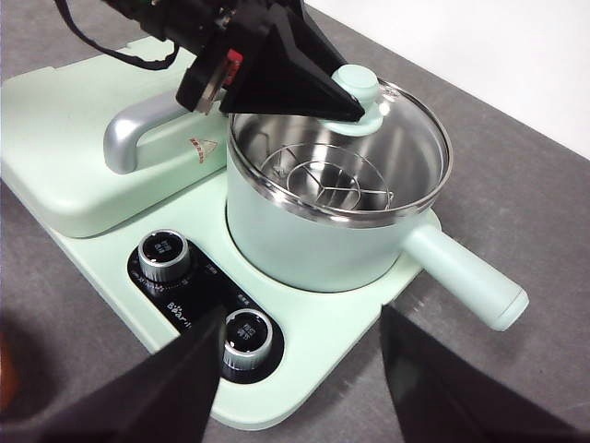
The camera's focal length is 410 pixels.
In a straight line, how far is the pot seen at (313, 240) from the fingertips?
13.9 cm
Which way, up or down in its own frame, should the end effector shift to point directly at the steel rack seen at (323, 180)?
down
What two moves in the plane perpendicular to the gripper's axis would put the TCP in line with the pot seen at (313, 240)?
right: 0.7 cm, down: 3.4 cm
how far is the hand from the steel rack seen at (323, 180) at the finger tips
23.5 cm
